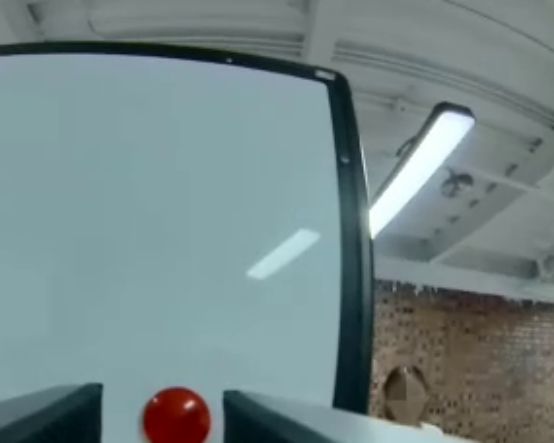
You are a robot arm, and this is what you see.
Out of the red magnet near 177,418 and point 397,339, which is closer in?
The red magnet near 177,418

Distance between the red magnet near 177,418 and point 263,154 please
166mm

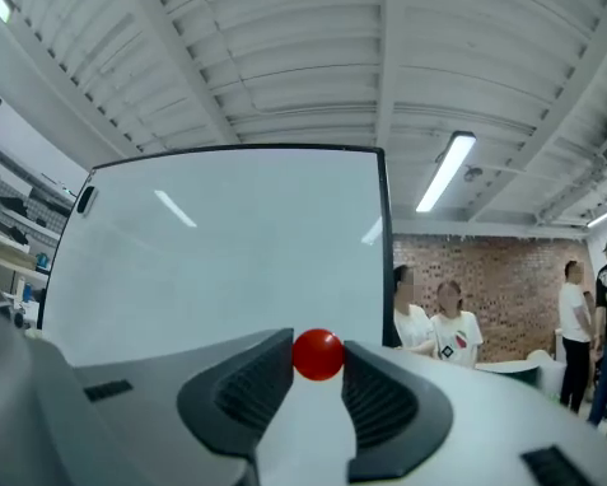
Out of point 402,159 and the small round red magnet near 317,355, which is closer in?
The small round red magnet near 317,355

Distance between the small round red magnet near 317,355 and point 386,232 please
326mm

